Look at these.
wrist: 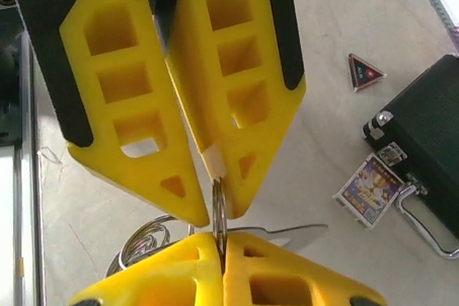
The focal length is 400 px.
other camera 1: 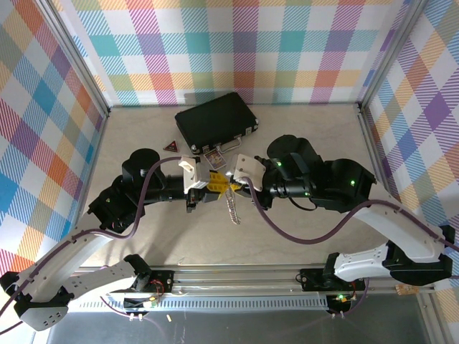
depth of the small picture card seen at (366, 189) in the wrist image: 52.1 centimeters
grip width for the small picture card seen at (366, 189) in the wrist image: 6.2 centimeters
